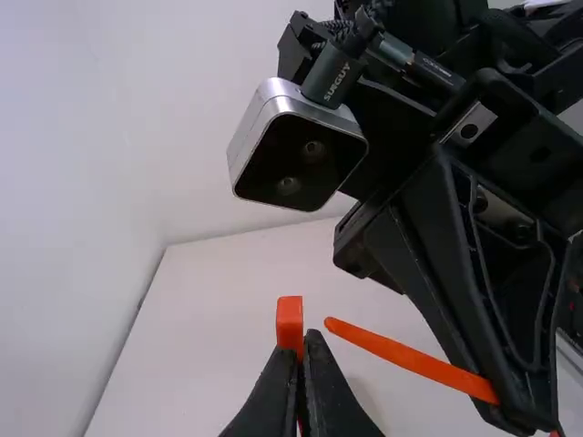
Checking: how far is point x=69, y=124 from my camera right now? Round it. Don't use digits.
Sixty-two centimetres
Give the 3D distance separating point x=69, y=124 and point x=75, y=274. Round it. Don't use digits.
Twenty-seven centimetres
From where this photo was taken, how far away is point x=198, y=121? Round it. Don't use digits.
Eighty-four centimetres
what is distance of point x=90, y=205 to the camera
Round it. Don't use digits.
Sixty-four centimetres
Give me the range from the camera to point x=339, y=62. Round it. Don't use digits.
Twelve centimetres
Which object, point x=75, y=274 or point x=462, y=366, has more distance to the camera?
Point x=75, y=274
